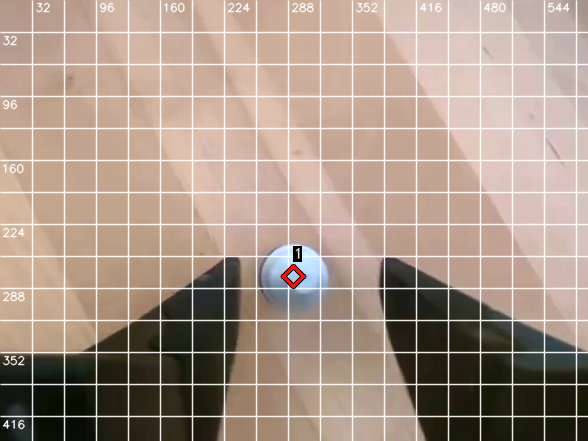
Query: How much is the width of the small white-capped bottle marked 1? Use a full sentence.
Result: A gripper closing on the small white-capped bottle marked 1 needs an opening of about 23 mm.
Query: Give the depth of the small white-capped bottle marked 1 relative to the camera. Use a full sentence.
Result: In camera coordinates, the small white-capped bottle marked 1 has a depth of 124 mm.
